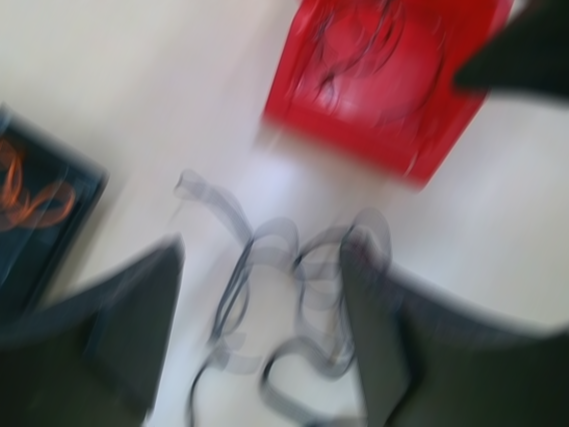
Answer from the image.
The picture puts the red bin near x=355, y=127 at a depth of two hundred sixty-four millimetres.
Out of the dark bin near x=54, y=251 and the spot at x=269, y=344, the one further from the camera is the spot at x=269, y=344.
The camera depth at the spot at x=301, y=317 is two hundred seventy-five millimetres.
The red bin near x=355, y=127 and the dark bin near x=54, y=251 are one hundred ninety-seven millimetres apart.
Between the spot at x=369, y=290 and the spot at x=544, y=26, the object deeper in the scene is the spot at x=544, y=26.
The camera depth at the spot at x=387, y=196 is three hundred millimetres.
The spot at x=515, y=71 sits one hundred sixty millimetres from the camera.
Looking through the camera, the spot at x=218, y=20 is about three hundred fourteen millimetres away.
